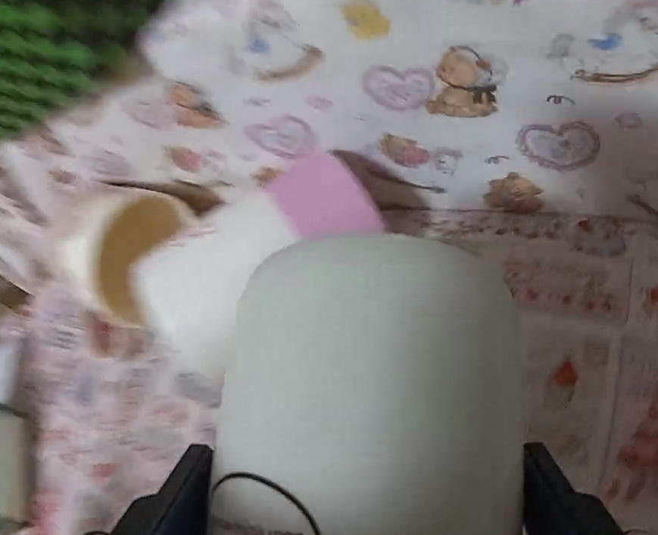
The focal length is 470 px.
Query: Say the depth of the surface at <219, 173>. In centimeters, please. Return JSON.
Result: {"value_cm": 27.1}
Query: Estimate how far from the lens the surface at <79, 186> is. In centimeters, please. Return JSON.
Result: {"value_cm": 31.7}
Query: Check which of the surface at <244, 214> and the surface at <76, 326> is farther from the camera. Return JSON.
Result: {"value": "surface at <76, 326>"}
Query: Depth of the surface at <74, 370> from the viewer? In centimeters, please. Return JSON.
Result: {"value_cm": 31.7}
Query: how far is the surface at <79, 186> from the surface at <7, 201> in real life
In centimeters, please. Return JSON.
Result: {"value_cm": 16.2}
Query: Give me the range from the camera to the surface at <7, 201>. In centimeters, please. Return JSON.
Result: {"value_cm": 39.4}
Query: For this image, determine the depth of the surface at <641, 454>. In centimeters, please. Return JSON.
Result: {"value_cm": 14.5}
